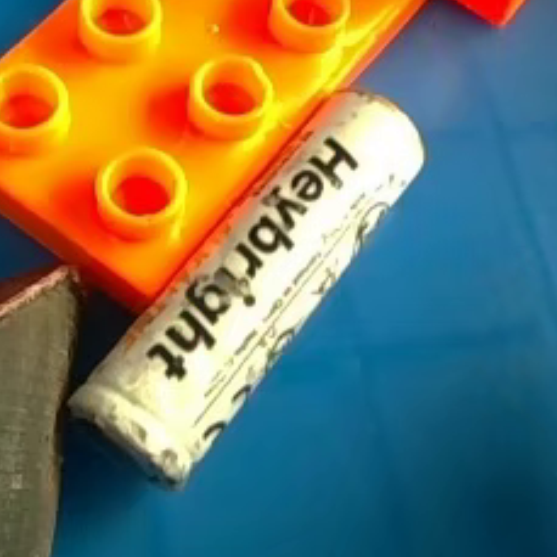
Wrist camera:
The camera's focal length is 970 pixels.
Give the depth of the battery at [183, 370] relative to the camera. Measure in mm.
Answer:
Its depth is about 91 mm.
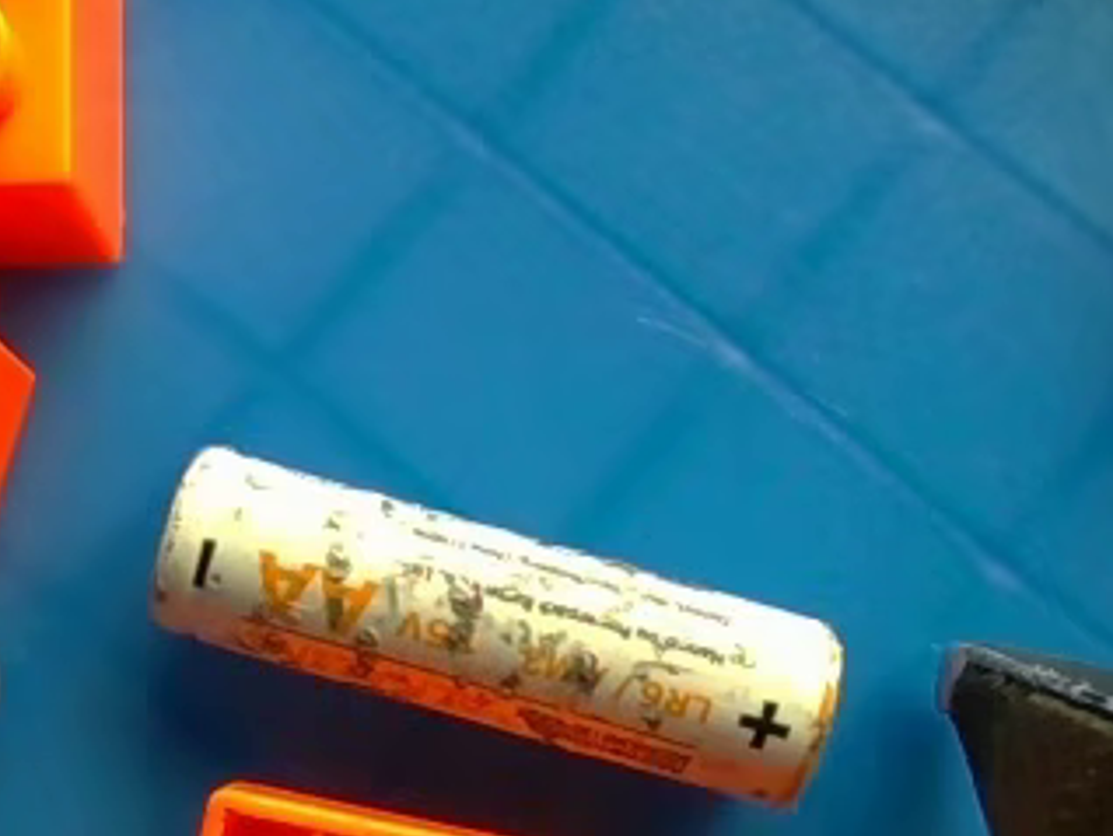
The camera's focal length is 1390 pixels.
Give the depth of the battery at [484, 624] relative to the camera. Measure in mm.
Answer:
Its depth is about 93 mm.
